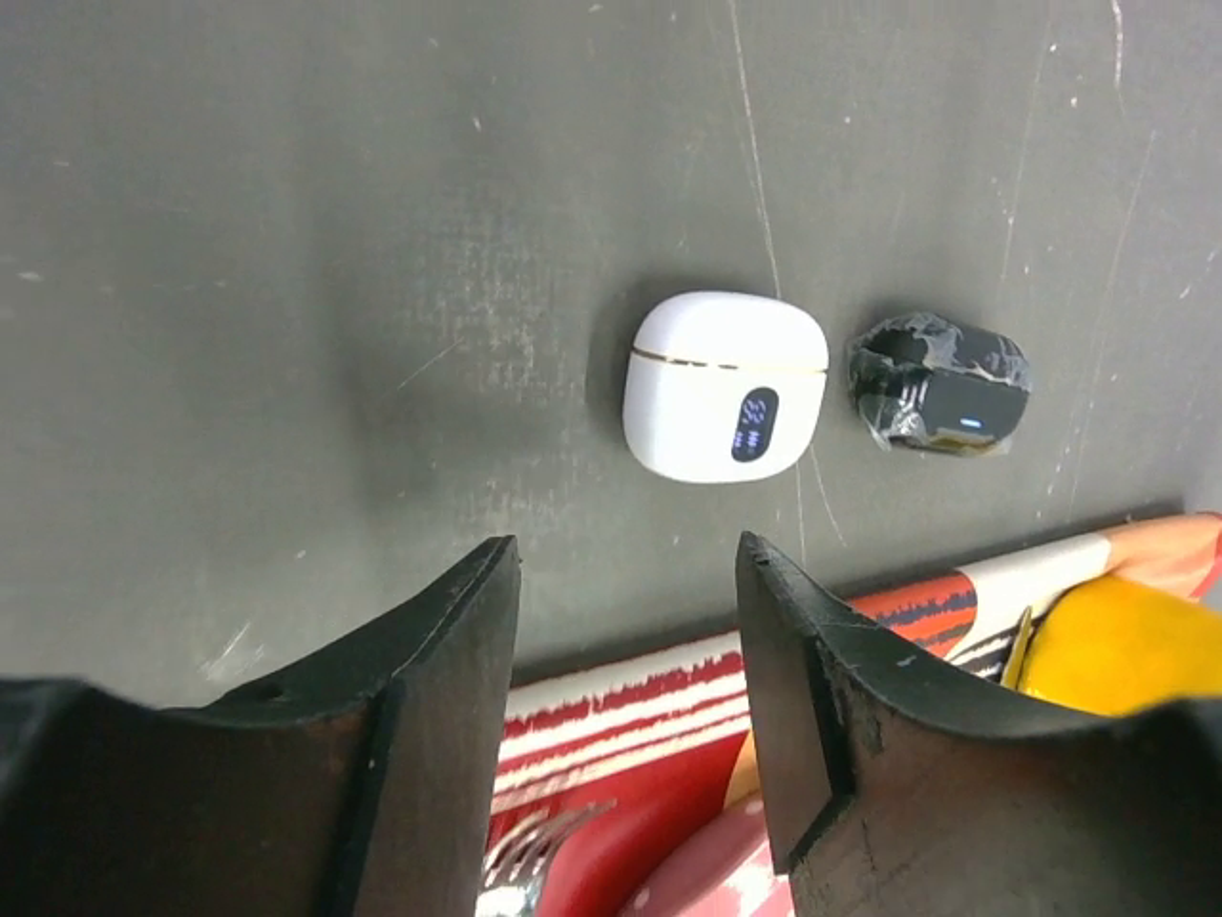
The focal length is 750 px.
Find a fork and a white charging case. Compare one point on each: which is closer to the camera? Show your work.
Fork: pixel (520, 858), depth ≈ 20.0 cm
White charging case: pixel (728, 367), depth ≈ 16.6 cm
Comparison: 16.6 < 20.0
Answer: white charging case
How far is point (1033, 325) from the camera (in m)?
0.262
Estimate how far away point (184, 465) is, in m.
0.137
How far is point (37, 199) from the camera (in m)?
0.115
